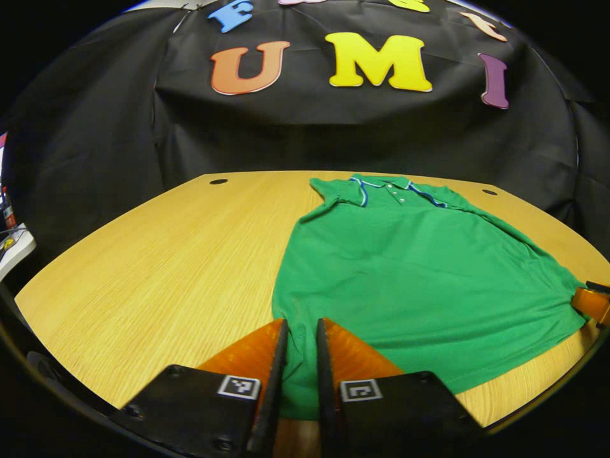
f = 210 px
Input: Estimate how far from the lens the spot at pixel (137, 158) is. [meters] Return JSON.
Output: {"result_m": 0.529}
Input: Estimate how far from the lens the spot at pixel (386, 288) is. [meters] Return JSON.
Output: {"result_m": 0.176}
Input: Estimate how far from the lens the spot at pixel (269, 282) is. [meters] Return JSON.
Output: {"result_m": 0.192}
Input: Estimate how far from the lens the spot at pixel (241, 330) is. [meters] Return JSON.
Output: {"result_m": 0.140}
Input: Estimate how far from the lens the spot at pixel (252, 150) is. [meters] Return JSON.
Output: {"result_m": 0.645}
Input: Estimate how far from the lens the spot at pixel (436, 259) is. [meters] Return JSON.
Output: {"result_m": 0.207}
